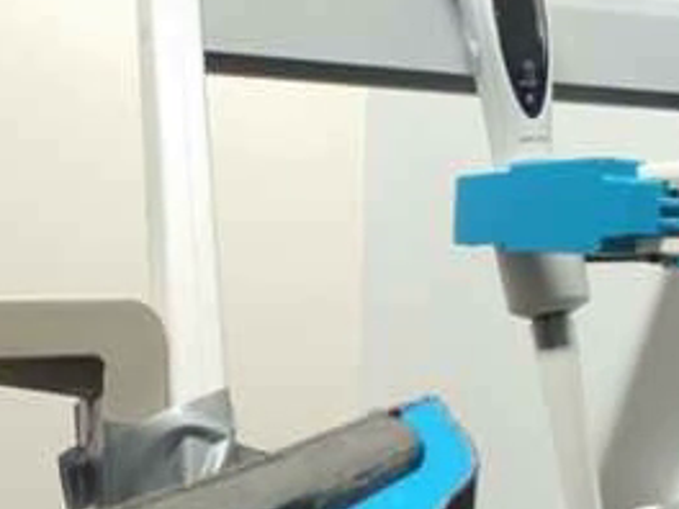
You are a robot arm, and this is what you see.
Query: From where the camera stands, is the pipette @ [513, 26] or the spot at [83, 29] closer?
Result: pipette @ [513, 26]
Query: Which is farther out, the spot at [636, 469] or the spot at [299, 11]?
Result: spot at [636, 469]
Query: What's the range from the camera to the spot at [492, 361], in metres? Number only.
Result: 0.687
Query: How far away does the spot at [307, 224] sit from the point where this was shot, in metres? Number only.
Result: 1.127
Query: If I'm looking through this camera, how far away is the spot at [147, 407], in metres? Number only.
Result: 0.380
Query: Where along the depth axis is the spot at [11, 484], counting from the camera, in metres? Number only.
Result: 1.108
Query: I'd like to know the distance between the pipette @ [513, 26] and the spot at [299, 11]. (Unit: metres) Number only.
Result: 0.089
